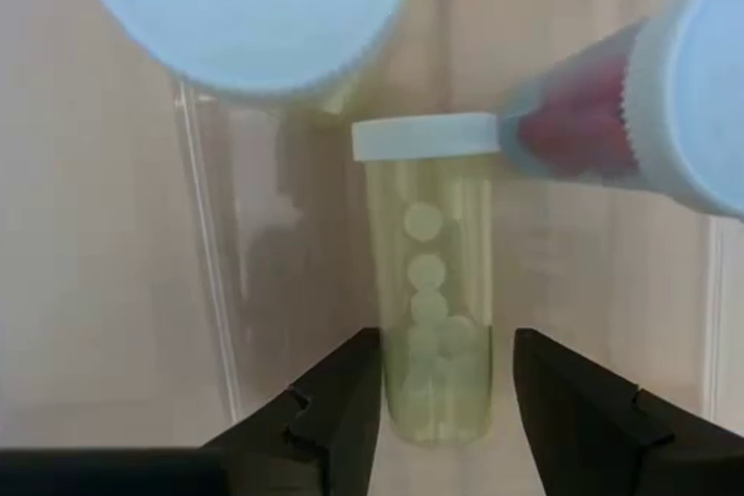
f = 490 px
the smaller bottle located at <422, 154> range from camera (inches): 3.1
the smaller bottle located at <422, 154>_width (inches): 0.8
